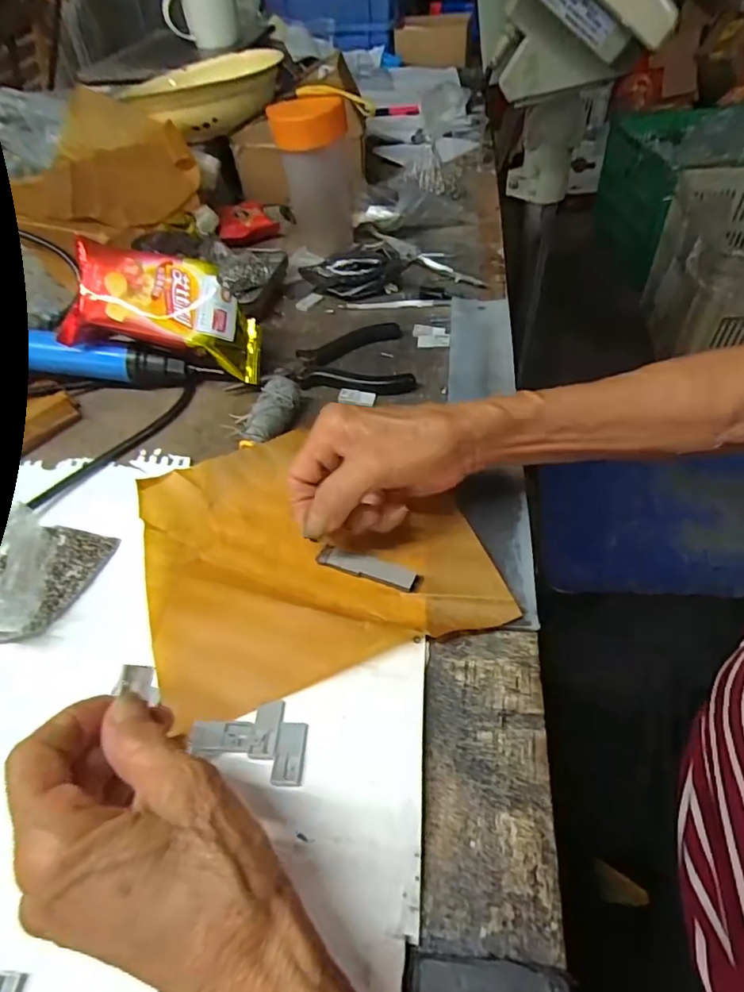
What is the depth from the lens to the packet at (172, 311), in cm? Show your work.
Edge pixels: (71, 304), (261, 345)
Real size parallel to the image plane ≈ 15.3 cm
Apparent size = √((261 − 71)² + (345 − 304)²) = 194 px
Focal length ≈ 540 px
Depth = focal length × real size / apparent size = 540 × 15.3 / 194 = 42.6 cm
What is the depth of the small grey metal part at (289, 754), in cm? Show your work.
Edge pixels: (294, 722), (284, 787)
Real size parallel to the image plane ≈ 3.1 cm
Apparent size = √((294 − 284)² + (787 − 722)²) = 66 px
Depth = focal length × real size / apparent size = 540 × 3.1 / 66 = 25.4 cm
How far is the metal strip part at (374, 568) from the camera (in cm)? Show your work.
Edge pixels: (319, 552), (419, 583)
Real size parallel to the image plane ≈ 6.3 cm
Apparent size = √((419 − 319)² + (583 − 552)²) = 105 px
Depth = focal length × real size / apparent size = 540 × 6.3 / 105 = 32.4 cm
